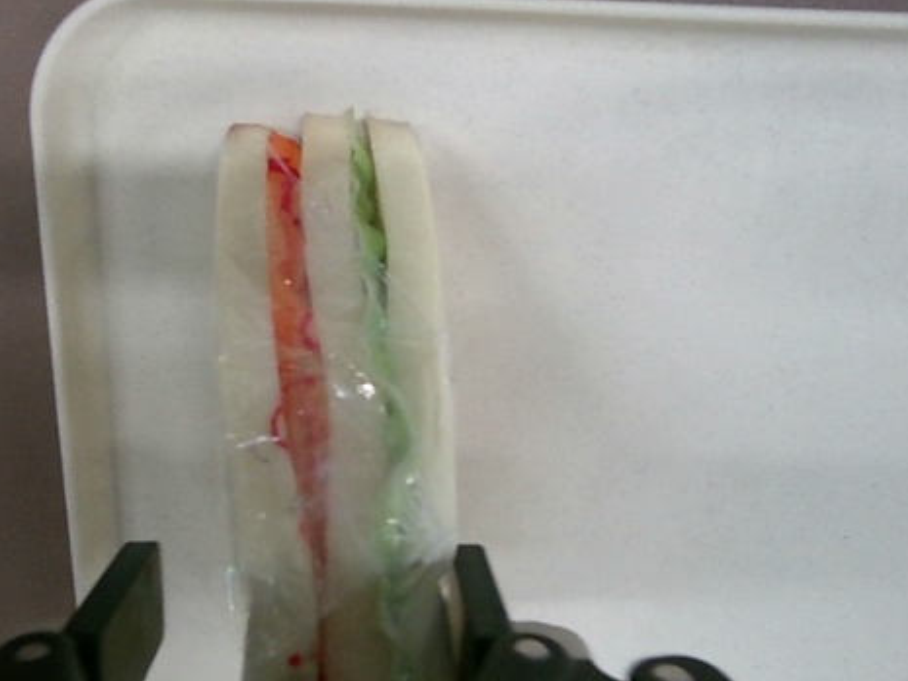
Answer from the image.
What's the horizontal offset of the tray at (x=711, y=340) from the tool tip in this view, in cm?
10.5cm right
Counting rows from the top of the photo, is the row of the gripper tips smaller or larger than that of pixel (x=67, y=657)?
smaller
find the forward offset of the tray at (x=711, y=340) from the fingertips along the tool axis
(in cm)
4.5cm
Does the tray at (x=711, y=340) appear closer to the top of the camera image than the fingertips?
yes
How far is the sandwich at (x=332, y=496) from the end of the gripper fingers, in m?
0.036m
